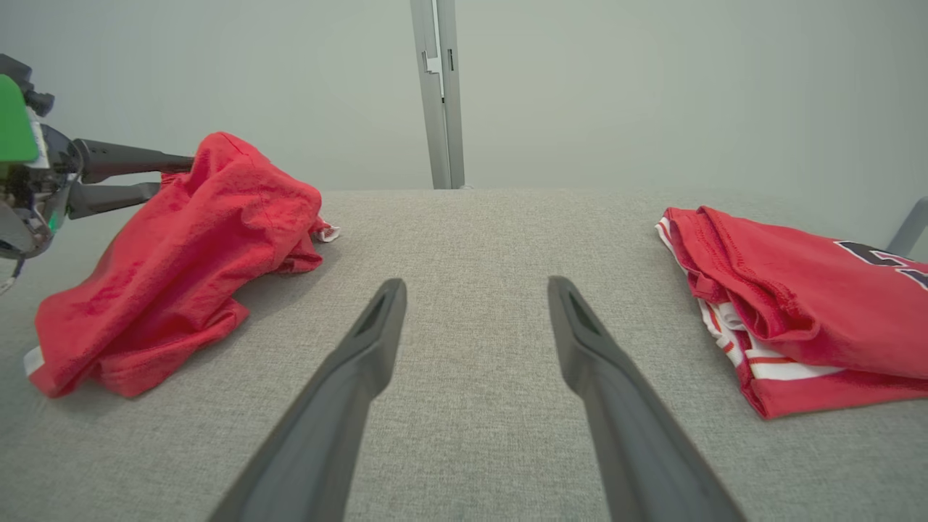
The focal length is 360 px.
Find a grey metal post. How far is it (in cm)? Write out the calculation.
Location: (438, 95)
Endpoints: (422, 95), (459, 93)
Size in the image = sqrt((459 - 422)^2 + (95 - 93)^2) = 37 px
Physical size ≈ 7.1 cm
Distance = focal length * physical size / size in the image = 360 * 7.1 / 37 = 69.1 cm
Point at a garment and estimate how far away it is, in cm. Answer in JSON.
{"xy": [182, 254], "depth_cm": 21.8}
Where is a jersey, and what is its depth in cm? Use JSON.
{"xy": [797, 304], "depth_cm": 18.9}
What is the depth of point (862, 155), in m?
0.64
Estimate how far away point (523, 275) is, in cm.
28.7
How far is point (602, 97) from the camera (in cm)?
65.9
